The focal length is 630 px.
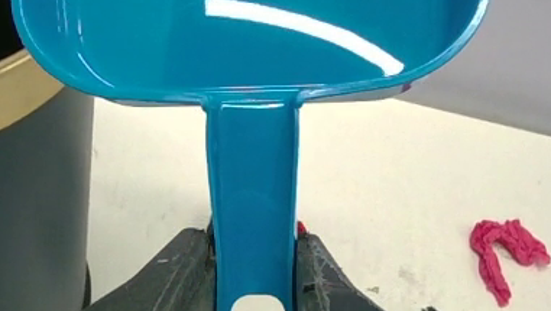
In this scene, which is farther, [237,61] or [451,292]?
[451,292]

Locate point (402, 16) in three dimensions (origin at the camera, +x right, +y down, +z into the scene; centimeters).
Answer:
(3.3, -3.6, 16.3)

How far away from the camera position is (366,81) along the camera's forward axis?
145 mm

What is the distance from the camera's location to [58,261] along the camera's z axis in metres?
0.34

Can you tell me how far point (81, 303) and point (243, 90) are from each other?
0.34 meters

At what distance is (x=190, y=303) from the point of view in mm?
108

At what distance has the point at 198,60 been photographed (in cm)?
16.1

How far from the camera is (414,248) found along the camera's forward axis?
0.58 meters

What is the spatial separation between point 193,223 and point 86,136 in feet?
0.74

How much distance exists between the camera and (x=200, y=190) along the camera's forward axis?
1.850ft

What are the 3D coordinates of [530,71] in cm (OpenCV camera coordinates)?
(30.1, -9.9, 74.1)

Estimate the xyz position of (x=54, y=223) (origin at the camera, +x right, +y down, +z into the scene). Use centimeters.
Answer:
(-11.1, 3.4, 31.1)

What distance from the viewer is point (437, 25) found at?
0.527 ft

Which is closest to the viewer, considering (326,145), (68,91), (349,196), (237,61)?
(237,61)

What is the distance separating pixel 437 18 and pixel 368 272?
0.41 metres

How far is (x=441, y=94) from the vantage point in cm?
76.9

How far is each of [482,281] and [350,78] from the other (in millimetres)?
463

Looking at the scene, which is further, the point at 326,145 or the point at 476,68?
the point at 476,68

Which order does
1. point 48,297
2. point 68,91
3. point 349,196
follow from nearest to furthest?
1. point 68,91
2. point 48,297
3. point 349,196

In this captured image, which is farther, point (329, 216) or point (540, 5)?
point (540, 5)

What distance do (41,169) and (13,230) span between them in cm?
3.0

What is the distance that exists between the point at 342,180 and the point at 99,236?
0.24 m

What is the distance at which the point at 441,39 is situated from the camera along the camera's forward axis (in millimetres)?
158
